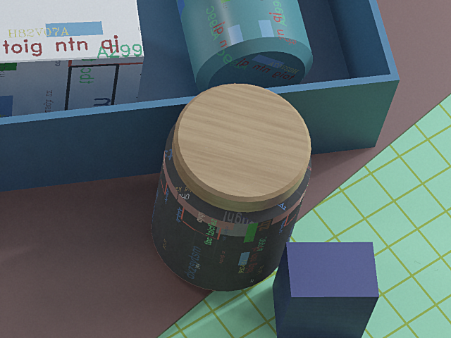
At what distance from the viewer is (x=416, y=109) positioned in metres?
1.180

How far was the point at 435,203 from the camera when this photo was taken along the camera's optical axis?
1151 mm

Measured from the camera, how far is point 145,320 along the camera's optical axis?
3.561 ft

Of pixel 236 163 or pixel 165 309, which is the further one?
pixel 165 309

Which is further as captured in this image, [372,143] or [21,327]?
[372,143]

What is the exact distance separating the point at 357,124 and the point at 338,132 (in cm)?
1.2

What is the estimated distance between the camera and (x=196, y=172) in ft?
3.328

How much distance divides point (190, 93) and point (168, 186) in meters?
0.134

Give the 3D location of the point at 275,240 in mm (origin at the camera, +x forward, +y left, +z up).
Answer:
(1058, -27, -39)

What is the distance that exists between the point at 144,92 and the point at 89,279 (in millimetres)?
129

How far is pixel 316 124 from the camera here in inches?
44.25

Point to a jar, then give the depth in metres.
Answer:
(230, 186), 1.012 metres

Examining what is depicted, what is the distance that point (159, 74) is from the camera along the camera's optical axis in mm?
1166

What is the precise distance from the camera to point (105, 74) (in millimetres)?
1093

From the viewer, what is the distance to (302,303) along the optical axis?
1.056m

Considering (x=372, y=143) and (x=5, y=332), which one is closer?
(x=5, y=332)

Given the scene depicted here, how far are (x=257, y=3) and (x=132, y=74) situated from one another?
8.5cm

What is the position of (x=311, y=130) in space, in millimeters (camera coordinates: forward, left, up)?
(1128, -50, 22)
